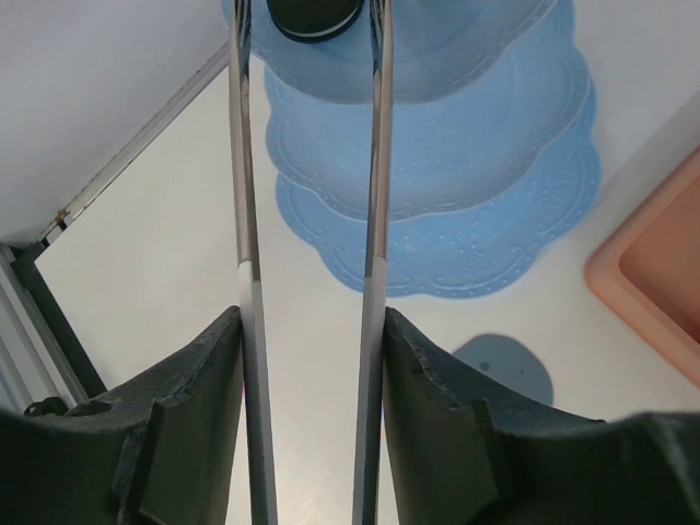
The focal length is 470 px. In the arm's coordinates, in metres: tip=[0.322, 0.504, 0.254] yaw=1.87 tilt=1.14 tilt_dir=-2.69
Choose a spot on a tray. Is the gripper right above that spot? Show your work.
Tray: pixel (692, 246)
Spot straight below the gripper: (411, 347)
Error right in the picture: about 0.193 m
Error up in the picture: about 0.064 m
Picture right, in the arm's axes = (cos(yaw), sin(yaw)) = (cos(1.87), sin(1.87)) = (-0.295, 0.956)
Picture up, in the arm's axes = (-sin(yaw), cos(yaw)) = (-0.956, -0.295)
Move = error right * picture right + error up * picture up = 0.193 * (-0.295, 0.956) + 0.064 * (-0.956, -0.295) = (-0.118, 0.166) m
Target = tip + move = (0.322, 0.504) + (-0.118, 0.166) = (0.204, 0.670) m
Distance to move = sqrt((-0.118)^2 + 0.166^2) = 0.204 m
Lined up (within 0.02 m)? 0.204 >= 0.02, so no
